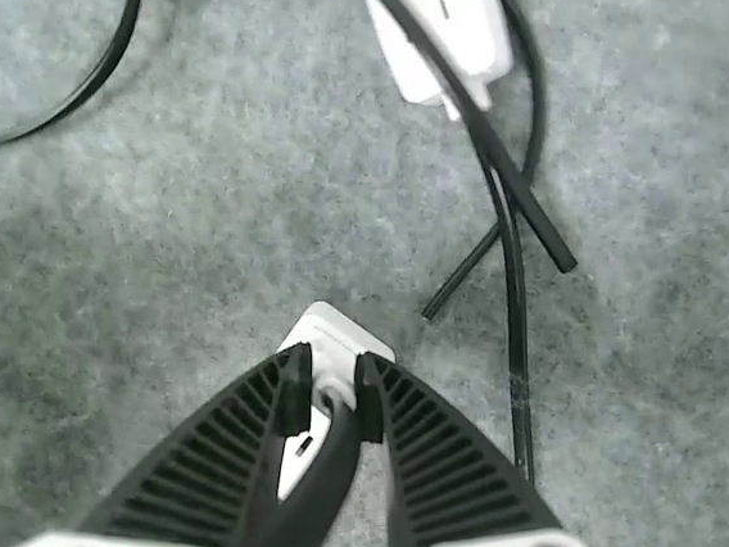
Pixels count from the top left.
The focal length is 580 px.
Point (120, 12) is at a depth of 18 centimetres.
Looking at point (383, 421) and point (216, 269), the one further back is point (216, 269).
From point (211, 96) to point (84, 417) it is 11 centimetres.
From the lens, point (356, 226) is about 18 centimetres away.
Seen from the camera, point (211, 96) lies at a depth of 18 centimetres.
